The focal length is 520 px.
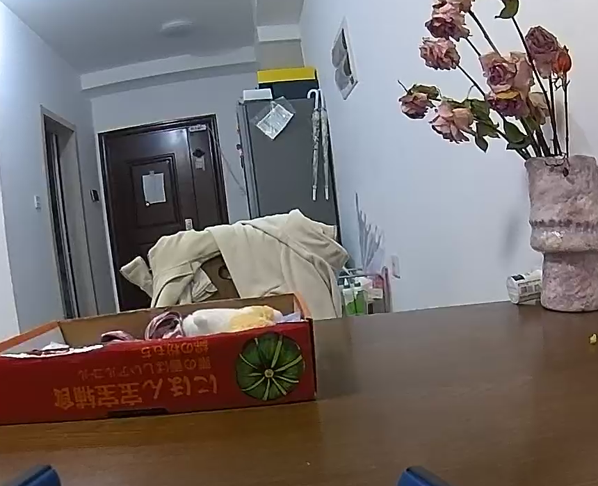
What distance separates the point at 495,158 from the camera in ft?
3.751

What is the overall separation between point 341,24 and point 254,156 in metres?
1.118

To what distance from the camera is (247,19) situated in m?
4.052

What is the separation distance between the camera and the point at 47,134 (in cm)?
364.2

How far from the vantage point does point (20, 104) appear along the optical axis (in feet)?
9.995

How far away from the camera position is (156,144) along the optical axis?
194.15 inches

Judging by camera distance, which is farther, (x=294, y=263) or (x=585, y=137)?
(x=294, y=263)

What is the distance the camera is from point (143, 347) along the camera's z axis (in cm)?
42.2

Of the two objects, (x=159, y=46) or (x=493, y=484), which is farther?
(x=159, y=46)

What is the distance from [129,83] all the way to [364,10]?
3440 millimetres

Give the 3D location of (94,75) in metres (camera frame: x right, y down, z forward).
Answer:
(-1.887, -1.700, 4.563)

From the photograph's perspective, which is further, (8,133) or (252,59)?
(252,59)

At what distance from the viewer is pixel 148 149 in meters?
4.922

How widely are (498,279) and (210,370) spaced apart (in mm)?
948

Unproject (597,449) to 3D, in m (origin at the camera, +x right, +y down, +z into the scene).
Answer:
(0.200, 0.120, 0.276)

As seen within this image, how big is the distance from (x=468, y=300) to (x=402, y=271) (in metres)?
0.645

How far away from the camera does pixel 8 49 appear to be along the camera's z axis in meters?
2.889
